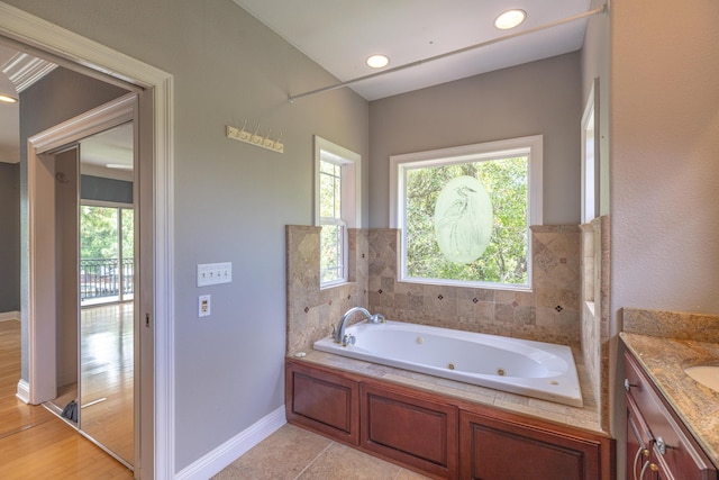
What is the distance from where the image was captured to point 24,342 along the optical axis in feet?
8.79

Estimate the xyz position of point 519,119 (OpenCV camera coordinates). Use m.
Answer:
(1.33, -1.00, 2.69)

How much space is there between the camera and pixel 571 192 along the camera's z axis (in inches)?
98.7

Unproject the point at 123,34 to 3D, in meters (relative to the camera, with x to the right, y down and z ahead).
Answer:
(-1.06, -0.92, 1.45)

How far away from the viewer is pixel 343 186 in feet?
10.7

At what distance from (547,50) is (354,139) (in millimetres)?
1703

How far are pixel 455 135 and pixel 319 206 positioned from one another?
140cm

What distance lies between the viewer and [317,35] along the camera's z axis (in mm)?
2305

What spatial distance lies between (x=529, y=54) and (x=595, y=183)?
1395 millimetres

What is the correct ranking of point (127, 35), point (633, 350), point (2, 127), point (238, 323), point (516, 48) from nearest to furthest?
1. point (633, 350)
2. point (127, 35)
3. point (238, 323)
4. point (516, 48)
5. point (2, 127)

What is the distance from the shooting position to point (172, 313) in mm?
1657

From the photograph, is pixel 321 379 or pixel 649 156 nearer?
pixel 649 156

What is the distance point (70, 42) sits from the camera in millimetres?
1280

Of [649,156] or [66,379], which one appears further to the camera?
[66,379]

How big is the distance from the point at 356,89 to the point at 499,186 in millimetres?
1616

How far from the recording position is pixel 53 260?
8.66 ft

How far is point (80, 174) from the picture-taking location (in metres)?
2.40

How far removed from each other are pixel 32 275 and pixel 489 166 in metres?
3.86

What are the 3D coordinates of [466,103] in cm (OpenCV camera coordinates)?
(95, -121, 289)

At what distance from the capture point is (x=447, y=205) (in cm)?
312

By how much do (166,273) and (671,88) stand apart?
7.88 ft

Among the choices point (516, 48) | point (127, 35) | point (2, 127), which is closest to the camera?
point (127, 35)

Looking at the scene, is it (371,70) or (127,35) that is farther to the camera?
(371,70)
